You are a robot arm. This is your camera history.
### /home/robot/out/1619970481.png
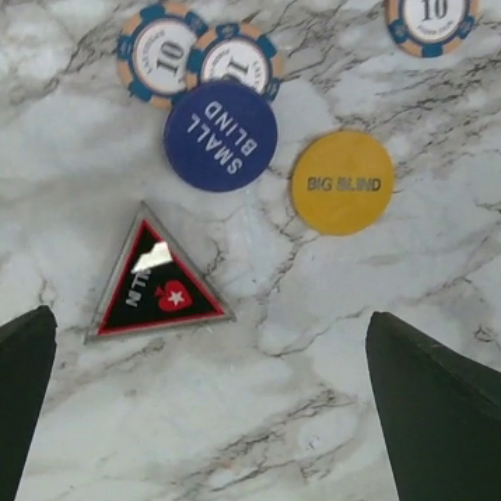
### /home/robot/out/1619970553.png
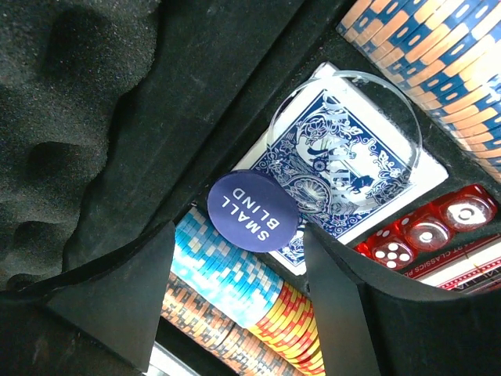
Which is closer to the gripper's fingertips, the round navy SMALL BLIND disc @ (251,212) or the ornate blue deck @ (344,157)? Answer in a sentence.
The hand is nearer to either the round navy SMALL BLIND disc @ (251,212) or the ornate blue deck @ (344,157), and that one is the round navy SMALL BLIND disc.
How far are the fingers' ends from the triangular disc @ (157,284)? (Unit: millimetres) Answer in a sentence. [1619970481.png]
The triangular disc @ (157,284) sits 99 mm from the gripper's fingertips.
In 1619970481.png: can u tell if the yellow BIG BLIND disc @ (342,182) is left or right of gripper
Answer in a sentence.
The yellow BIG BLIND disc @ (342,182) is positioned to the gripper's right.
